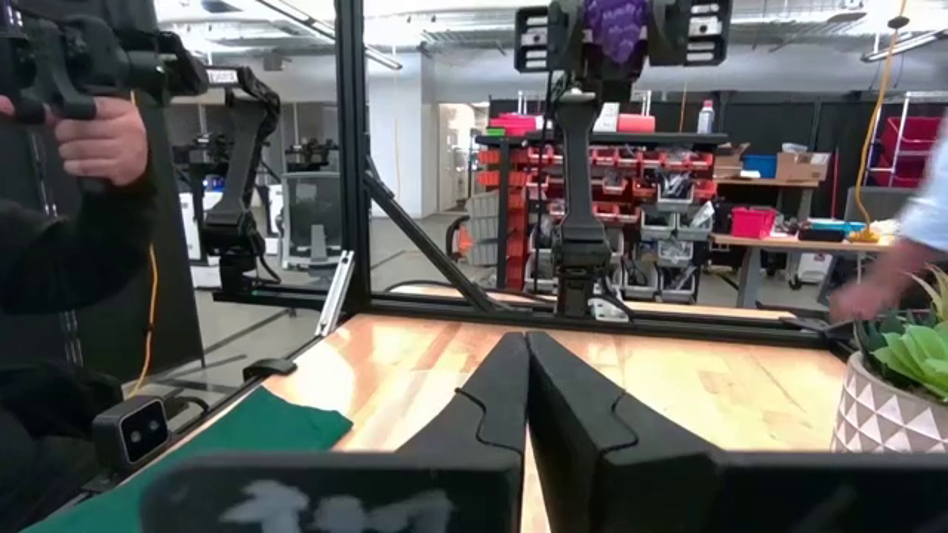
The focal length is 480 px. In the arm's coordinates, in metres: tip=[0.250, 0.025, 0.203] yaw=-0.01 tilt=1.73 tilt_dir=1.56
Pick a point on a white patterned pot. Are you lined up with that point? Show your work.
White patterned pot: pixel (890, 421)
Where the gripper would land, going straight down: below the image
Error right in the image ~ 0.249 m
Error up in the image ~ 0.167 m
Image right, in the arm's axes = (cos(yaw), sin(yaw)) = (cos(-0.01), sin(-0.01)) = (1.000, -0.010)
Image up, in the arm's axes = (-sin(yaw), cos(yaw)) = (0.010, 1.000)
Move = error right * image right + error up * image up = 0.249 * (1.000, -0.010) + 0.167 * (0.010, 1.000) = (0.251, 0.165) m
Target = tip + move = (0.250, 0.025) + (0.251, 0.165) = (0.501, 0.190) m
Distance to move = sqrt(0.251**2 + 0.165**2) = 0.300 m
Lined up (within 0.02 m)? 0.300 >= 0.02, so no
